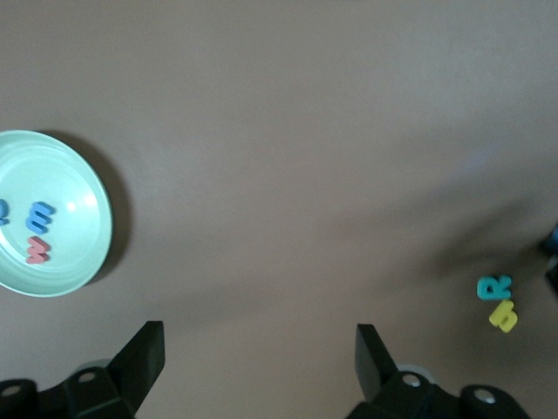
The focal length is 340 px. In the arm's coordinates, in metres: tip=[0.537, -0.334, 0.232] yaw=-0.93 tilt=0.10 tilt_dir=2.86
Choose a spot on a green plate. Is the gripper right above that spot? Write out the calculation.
Green plate: pixel (41, 170)
Where the gripper would land: (288, 236)
Offset right in the image ≈ -0.295 m
Offset up in the image ≈ 0.084 m
Image right, in the arm's axes = (cos(yaw), sin(yaw)) = (cos(-0.93), sin(-0.93)) = (0.598, -0.802)
Image up, in the arm's axes = (-sin(yaw), cos(yaw)) = (0.802, 0.598)
Move = offset right · image right + offset up · image up = -0.295 · (0.598, -0.802) + 0.084 · (0.802, 0.598) = (-0.109, 0.287) m
New position = tip + move = (0.537, -0.334) + (-0.109, 0.287) = (0.428, -0.047) m
Distance to move = √((-0.109)² + 0.287²) = 0.307 m
Lined up (within 0.02 m)? 0.307 ≥ 0.02, so no
